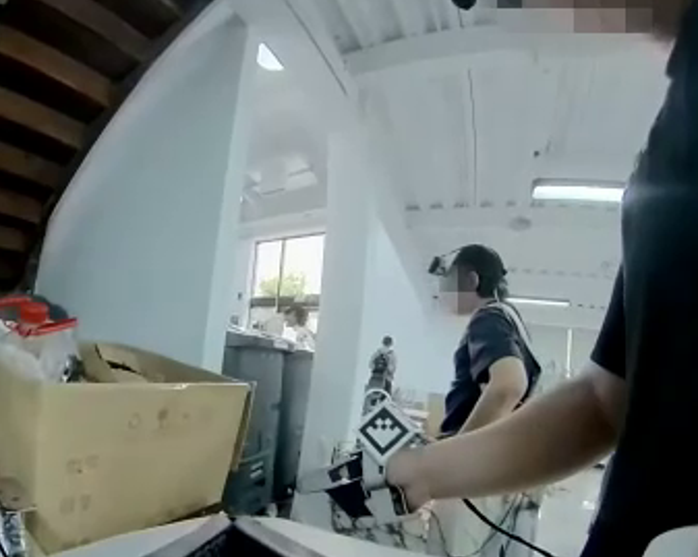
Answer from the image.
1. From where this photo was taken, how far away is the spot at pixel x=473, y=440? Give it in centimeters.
I'd estimate 40.1 centimeters.
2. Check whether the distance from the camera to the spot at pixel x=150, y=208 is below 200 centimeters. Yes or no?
yes
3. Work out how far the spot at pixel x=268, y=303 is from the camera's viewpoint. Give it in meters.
Roughly 3.564 meters.
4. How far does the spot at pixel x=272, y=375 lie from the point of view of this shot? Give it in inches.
54.5 inches from the camera.
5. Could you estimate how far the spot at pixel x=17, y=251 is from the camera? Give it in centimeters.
About 128.0 centimeters from the camera.
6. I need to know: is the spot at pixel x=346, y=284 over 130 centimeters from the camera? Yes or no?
yes
